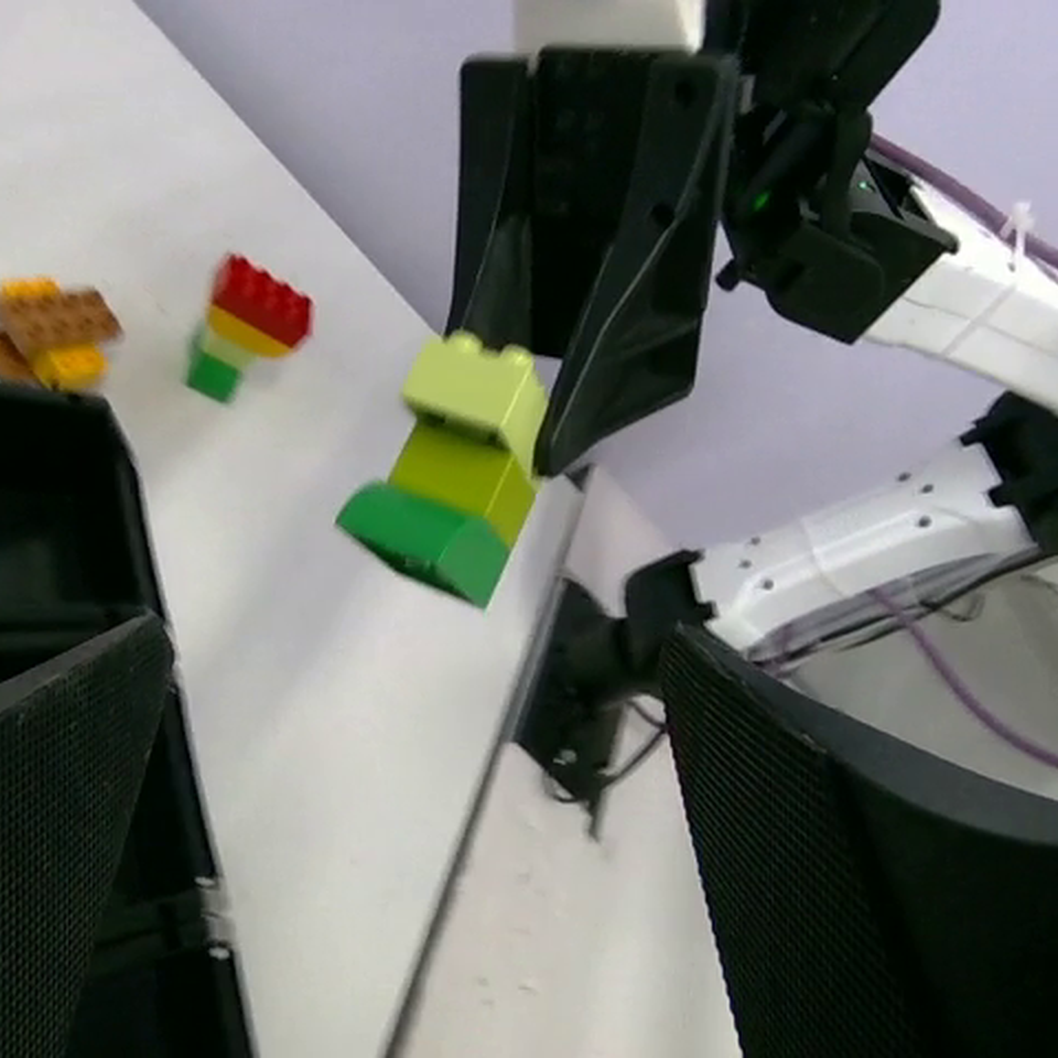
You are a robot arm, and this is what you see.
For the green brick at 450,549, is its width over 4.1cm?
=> Nope
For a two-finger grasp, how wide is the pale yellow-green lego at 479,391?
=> 2.4cm
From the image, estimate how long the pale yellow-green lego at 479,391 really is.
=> 3.8cm
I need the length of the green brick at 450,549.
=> 4.7cm
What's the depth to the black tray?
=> 43.6cm
